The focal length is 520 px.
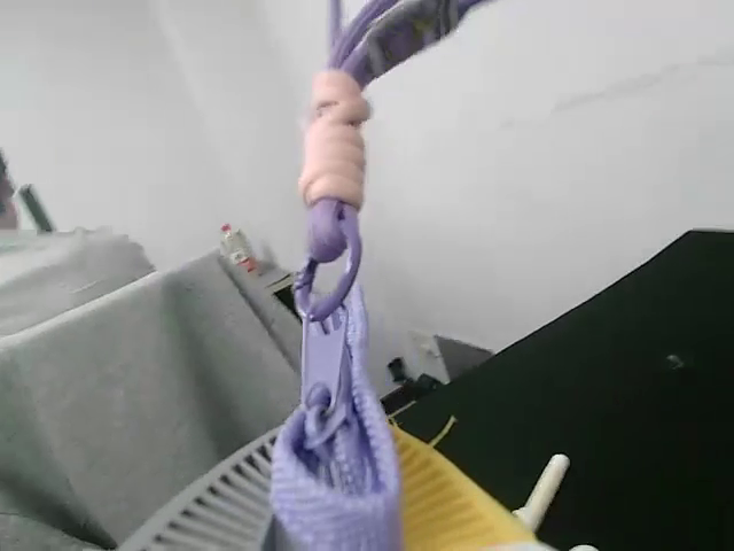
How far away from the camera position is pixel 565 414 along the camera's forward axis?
45.9 centimetres

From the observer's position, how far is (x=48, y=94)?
1.753m

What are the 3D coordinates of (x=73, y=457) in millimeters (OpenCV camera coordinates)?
(-318, 211, 594)

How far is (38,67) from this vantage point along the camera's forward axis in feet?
5.683

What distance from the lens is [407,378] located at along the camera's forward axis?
1.998 meters

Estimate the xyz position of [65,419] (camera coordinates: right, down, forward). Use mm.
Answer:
(-328, 169, 596)

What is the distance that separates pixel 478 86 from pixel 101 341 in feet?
3.282

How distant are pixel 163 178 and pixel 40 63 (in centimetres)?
52.4

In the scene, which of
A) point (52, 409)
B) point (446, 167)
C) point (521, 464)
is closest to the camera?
point (521, 464)

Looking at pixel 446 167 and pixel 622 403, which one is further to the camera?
pixel 446 167

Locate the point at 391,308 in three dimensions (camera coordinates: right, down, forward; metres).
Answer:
(0.139, 0.139, 1.939)

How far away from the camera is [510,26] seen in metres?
1.044

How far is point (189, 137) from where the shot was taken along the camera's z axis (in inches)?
72.79

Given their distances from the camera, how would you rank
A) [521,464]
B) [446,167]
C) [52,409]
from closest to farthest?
[521,464] → [52,409] → [446,167]

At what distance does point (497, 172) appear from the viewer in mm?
1298

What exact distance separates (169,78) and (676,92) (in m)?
1.571

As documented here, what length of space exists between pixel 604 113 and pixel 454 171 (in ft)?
1.954

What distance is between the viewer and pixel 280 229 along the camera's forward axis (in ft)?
6.329

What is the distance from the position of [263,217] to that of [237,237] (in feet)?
0.399

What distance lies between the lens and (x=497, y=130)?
1.227 m

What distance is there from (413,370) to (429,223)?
580 millimetres

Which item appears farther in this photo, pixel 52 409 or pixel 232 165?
pixel 232 165
